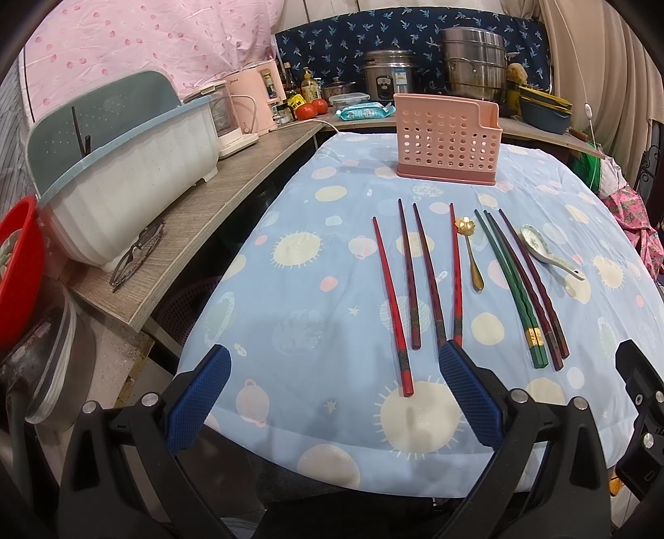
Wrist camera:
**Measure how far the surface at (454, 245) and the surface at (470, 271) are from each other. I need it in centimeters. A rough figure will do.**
approx. 4 centimeters

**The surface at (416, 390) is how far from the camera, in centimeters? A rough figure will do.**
approx. 18 centimeters

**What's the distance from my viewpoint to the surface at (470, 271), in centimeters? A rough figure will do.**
approx. 25 centimeters

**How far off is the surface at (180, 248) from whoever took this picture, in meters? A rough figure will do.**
approx. 0.29 meters

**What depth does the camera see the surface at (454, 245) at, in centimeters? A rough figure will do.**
approx. 28 centimeters

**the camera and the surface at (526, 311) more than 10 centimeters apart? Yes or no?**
yes

